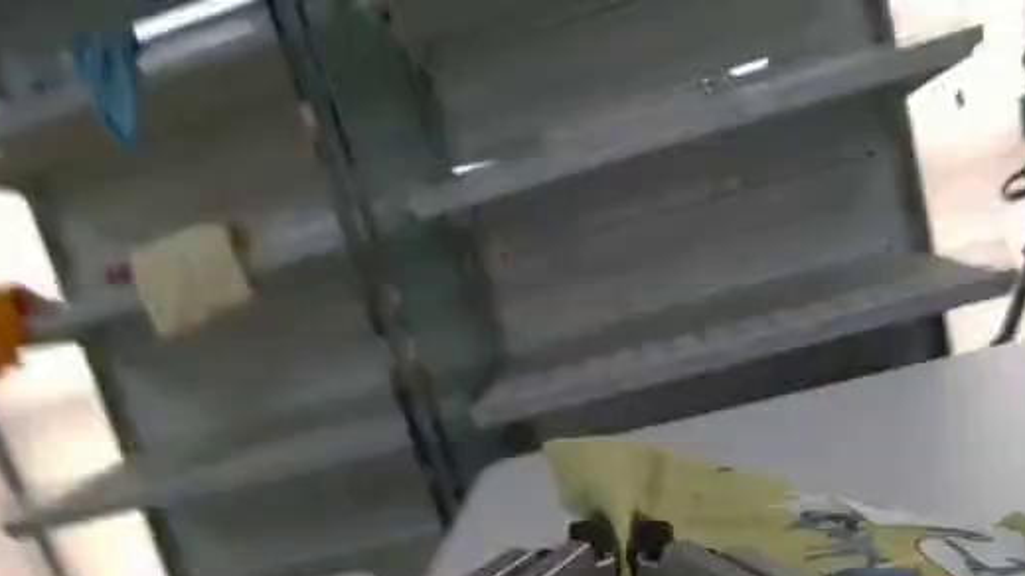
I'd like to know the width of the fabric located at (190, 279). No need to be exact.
186 mm
